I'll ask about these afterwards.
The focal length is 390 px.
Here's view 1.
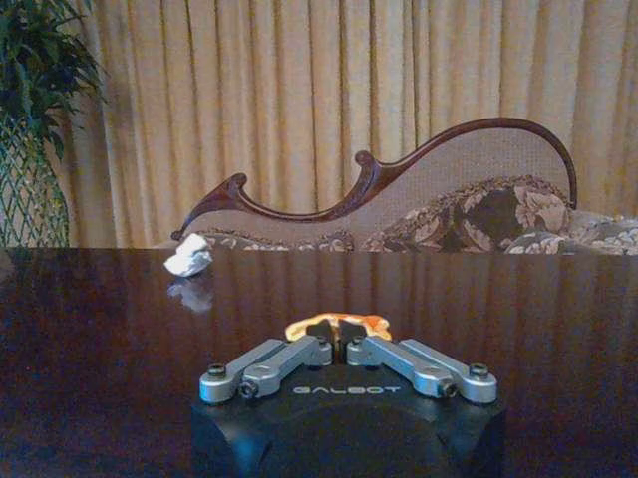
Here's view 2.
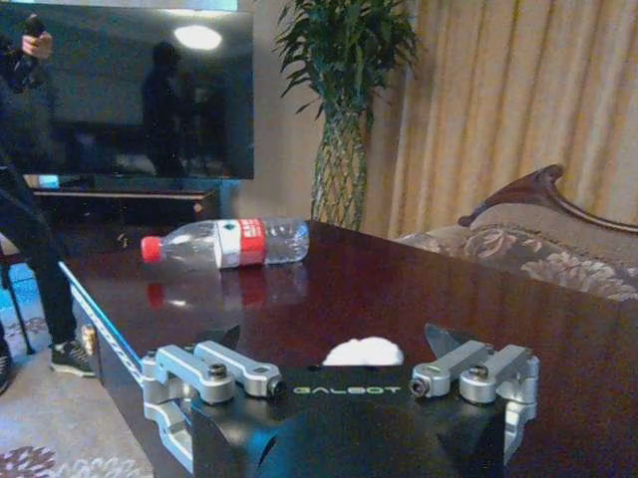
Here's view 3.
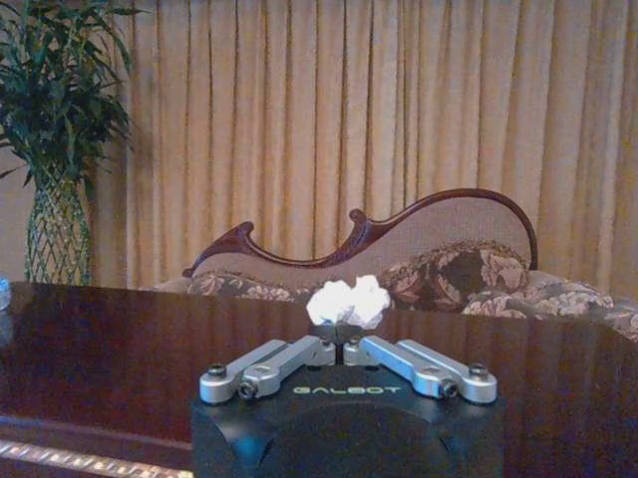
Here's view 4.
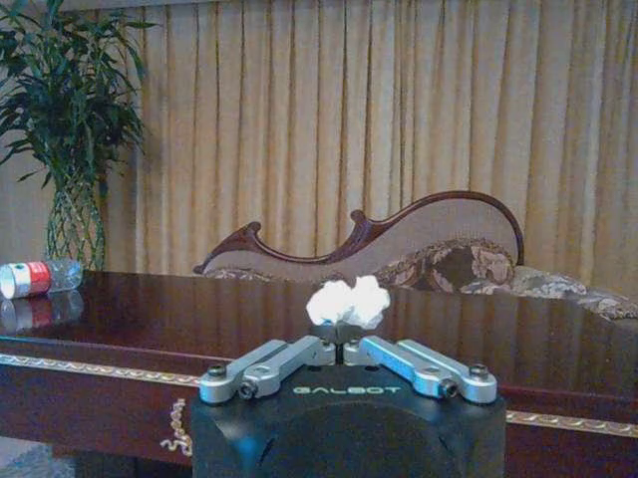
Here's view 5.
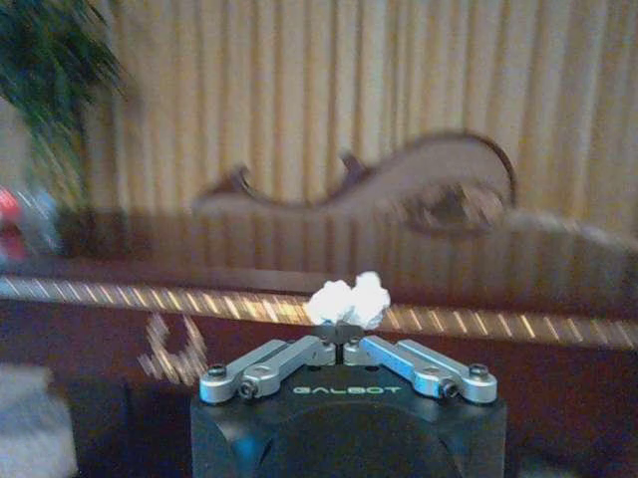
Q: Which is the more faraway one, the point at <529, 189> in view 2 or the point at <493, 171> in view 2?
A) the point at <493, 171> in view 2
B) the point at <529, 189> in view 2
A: A)
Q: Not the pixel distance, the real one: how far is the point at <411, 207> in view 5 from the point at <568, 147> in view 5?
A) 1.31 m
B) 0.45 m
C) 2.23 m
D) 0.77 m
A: A)
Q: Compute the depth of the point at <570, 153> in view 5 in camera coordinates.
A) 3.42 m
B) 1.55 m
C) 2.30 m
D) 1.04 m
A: C)
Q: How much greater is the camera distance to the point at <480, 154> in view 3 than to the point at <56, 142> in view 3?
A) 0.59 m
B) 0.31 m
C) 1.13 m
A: B)
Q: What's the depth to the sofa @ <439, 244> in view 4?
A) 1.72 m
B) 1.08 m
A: A)
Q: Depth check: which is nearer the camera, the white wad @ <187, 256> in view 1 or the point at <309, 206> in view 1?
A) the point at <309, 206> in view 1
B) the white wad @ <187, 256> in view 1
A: B)
